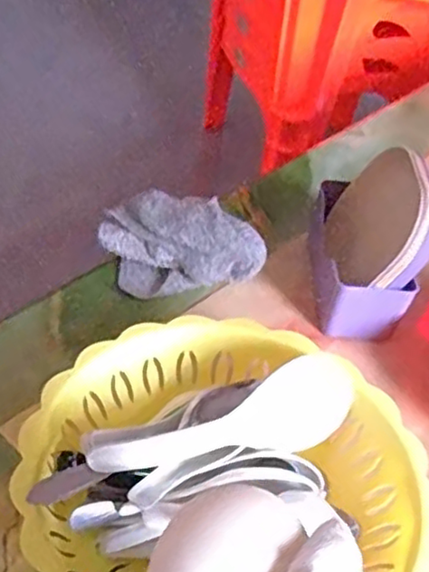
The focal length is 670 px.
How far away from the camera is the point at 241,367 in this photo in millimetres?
494

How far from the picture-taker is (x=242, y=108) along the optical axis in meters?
1.697

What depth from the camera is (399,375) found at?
22.42 inches

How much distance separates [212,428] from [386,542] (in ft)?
0.424

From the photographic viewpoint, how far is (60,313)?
566 mm

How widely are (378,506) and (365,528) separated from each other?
1.7 centimetres

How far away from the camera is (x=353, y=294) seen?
551 millimetres

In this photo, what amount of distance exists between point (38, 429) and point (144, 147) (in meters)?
1.564

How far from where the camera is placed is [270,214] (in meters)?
0.715

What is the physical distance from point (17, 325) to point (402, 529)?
1.106 feet

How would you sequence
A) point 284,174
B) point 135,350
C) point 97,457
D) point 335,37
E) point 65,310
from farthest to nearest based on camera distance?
point 335,37, point 284,174, point 65,310, point 135,350, point 97,457

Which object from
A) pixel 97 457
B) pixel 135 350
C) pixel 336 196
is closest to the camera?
pixel 97 457

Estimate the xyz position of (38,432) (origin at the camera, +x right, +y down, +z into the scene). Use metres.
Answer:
(-0.109, 0.090, 0.402)

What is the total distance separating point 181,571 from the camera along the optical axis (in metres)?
0.242

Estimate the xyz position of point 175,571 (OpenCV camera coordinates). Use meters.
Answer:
(-0.015, 0.108, 0.243)

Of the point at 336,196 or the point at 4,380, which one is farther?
the point at 336,196

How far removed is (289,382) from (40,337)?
0.226 meters

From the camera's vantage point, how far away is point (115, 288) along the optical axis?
0.591m

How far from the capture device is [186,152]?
5.749ft

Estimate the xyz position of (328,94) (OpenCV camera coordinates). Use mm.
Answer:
(205, -343, 1294)

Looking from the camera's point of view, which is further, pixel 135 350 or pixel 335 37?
pixel 335 37

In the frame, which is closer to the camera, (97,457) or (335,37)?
(97,457)

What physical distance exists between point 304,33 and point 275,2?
0.124 meters
